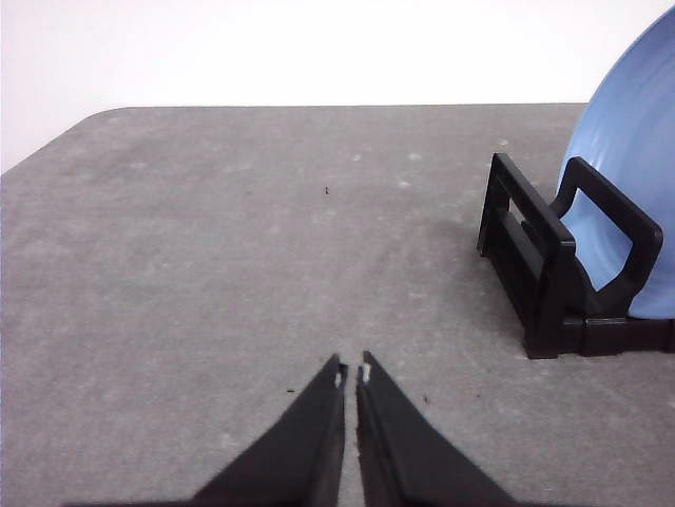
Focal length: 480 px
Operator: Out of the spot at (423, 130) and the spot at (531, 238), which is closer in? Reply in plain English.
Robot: Between the spot at (423, 130) and the spot at (531, 238), the one more in the foreground is the spot at (531, 238).
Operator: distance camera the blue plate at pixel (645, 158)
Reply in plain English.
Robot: The blue plate at pixel (645, 158) lies at roughly 33.0cm from the camera.
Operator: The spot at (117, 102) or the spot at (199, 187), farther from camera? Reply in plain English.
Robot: Depth comparison of the spot at (117, 102) and the spot at (199, 187): the farther is the spot at (117, 102).
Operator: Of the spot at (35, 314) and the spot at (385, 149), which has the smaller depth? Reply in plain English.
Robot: Between the spot at (35, 314) and the spot at (385, 149), the one more in the foreground is the spot at (35, 314).
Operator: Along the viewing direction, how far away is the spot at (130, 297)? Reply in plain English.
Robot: The distance from the camera to the spot at (130, 297) is 33.4cm.
